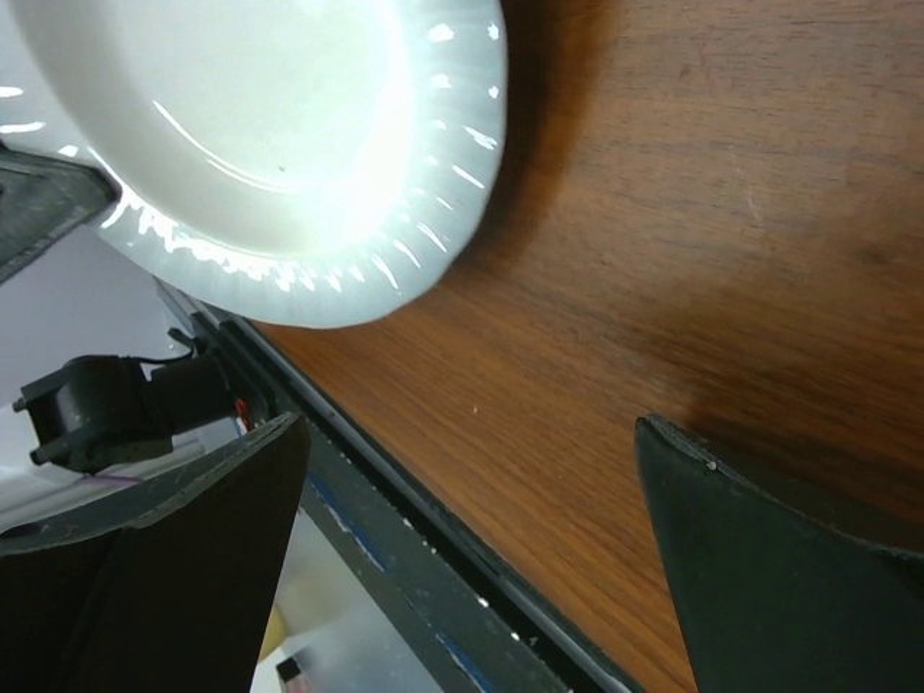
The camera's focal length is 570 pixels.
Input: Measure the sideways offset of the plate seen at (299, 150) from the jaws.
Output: left: 2.3 inches
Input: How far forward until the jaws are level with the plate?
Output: about 3.7 inches
